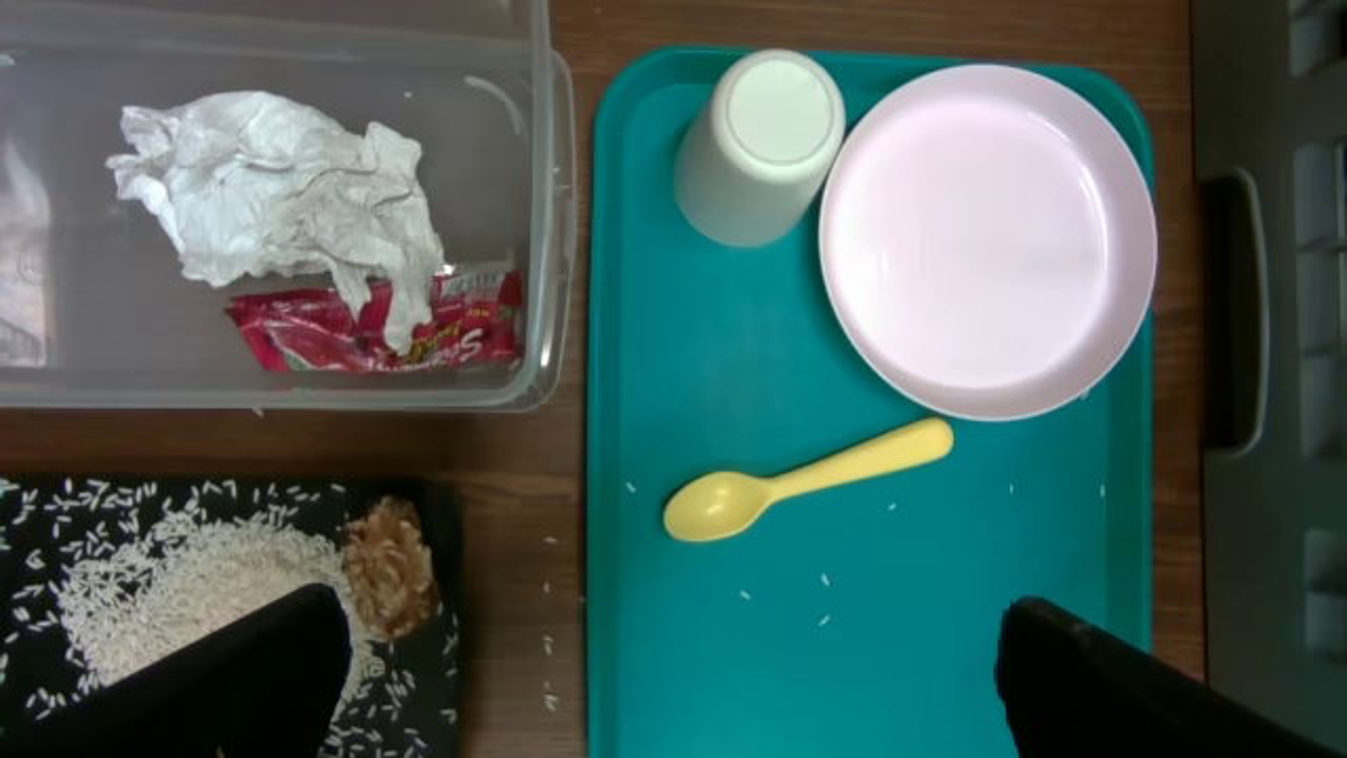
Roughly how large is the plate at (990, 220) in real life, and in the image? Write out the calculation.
Real span ≈ 18.7 cm
Edge pixels: (988, 66), (988, 417)
Apparent span = 417 − 66 = 351 px
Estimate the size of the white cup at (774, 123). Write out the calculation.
Real span ≈ 9.9 cm
Edge pixels: (707, 236), (812, 61)
Apparent span = √((812 − 707)² + (236 − 61)²) = 204 px
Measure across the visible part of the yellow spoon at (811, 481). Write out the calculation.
Real span ≈ 15.6 cm
Edge pixels: (666, 519), (949, 447)
Apparent span = √((949 − 666)² + (519 − 447)²) = 292 px
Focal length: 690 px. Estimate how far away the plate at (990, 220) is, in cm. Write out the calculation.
Distance from the camera = focal length × real span ÷ apparent span = 690 × 18.7 ÷ 351 = 36.8 cm
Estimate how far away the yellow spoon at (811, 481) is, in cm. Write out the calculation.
Distance from the camera = focal length × real span ÷ apparent span = 690 × 15.6 ÷ 292 = 36.9 cm
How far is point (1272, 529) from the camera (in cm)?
35.2
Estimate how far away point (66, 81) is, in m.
0.335
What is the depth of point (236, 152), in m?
0.307
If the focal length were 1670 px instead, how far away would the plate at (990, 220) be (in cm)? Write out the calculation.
Distance from the camera = focal length × real span ÷ apparent span = 1670 × 18.7 ÷ 351 = 89.0 cm
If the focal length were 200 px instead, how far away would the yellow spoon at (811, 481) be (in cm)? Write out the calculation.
Distance from the camera = focal length × real span ÷ apparent span = 200 × 15.6 ÷ 292 = 10.7 cm
